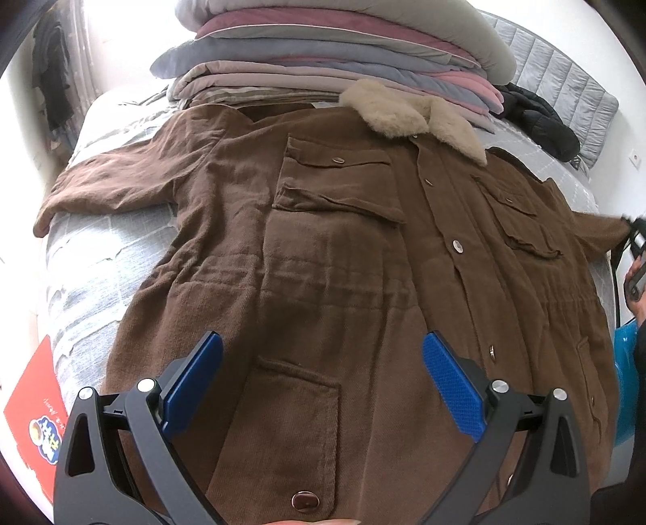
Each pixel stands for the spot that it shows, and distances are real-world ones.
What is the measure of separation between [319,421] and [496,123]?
1.050 m

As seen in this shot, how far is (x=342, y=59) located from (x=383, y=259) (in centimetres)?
50.7

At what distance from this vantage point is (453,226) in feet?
0.791

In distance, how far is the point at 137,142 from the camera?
306mm

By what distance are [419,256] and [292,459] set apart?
0.606 ft

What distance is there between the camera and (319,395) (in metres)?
0.130

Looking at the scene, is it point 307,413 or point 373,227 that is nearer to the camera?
point 307,413

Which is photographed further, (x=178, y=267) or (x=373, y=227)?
(x=373, y=227)

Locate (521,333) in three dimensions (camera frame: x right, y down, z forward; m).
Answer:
(0.185, 0.064, 0.169)

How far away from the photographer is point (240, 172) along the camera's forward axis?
23.2cm

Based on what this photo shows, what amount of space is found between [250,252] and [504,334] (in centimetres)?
21.7

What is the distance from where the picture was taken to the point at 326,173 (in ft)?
0.835

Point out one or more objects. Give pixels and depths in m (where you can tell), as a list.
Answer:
- beige fleece collar (420, 121): 0.321 m
- large brown coat (342, 249): 0.182 m
- grey headboard (565, 85)
- blue stool (625, 379)
- black jacket (542, 121)
- red packet (36, 420)

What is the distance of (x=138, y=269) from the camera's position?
17.7 centimetres

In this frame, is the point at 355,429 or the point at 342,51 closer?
the point at 355,429

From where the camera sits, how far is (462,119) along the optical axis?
36.2cm

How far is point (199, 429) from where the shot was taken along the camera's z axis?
3.90 inches

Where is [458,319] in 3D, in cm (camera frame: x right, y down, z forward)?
(10.7, 4.3, 16.9)
